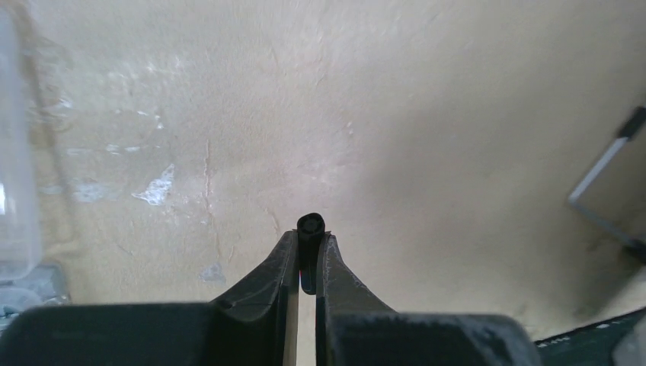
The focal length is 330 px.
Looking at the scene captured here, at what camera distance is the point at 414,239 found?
0.250m

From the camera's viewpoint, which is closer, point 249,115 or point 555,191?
point 249,115

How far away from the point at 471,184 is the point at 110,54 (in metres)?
0.239

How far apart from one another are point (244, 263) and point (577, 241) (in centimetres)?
28.6

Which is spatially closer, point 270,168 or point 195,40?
point 195,40

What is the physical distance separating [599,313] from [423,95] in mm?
317

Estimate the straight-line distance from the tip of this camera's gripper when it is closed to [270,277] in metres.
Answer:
0.057

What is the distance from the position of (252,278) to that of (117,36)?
0.493 ft

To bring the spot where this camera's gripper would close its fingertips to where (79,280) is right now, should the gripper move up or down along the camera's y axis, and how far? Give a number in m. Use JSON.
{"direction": "down", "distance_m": 0.036}

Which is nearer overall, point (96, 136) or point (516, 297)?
point (96, 136)

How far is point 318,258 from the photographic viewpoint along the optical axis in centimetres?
11.3

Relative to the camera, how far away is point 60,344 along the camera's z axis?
3.1 centimetres

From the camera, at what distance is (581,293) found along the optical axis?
31.7 cm

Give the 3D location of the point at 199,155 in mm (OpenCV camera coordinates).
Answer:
(-76, -18, 194)

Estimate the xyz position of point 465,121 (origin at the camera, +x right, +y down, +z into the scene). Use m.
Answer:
(0.093, -0.043, 0.220)

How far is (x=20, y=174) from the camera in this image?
17.7cm

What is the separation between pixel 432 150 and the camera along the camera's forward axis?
22.4cm

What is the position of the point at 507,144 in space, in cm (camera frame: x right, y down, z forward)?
(12.9, -3.0, 23.4)

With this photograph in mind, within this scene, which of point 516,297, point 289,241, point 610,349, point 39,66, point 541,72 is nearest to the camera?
point 289,241

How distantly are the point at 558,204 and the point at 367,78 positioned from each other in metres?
0.197

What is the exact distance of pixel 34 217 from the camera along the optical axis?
187 millimetres

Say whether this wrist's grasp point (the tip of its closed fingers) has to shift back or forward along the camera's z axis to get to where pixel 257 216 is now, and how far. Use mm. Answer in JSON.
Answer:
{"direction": "forward", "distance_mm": 68}

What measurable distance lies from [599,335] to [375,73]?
14.75 inches

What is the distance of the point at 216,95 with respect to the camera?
0.183 metres

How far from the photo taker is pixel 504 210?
257 millimetres

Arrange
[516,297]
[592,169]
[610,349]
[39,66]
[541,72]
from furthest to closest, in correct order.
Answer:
1. [610,349]
2. [516,297]
3. [592,169]
4. [541,72]
5. [39,66]

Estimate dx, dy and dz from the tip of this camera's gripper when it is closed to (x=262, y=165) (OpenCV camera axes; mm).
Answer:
(-33, -37, 56)
